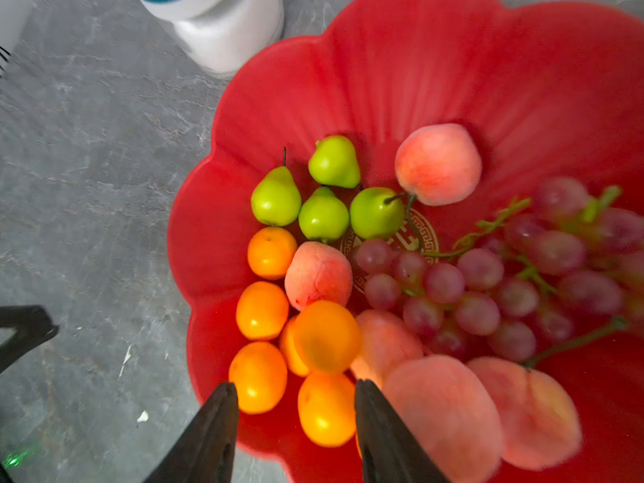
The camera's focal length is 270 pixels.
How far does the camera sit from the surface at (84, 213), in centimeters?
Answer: 23.4 centimeters
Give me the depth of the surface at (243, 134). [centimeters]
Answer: 16.4 centimeters
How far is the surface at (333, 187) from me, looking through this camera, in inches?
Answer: 7.4 inches
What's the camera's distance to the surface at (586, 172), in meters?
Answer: 0.145 meters
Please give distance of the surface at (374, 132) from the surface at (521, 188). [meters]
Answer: 0.089 meters
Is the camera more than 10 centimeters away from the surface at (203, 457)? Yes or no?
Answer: No
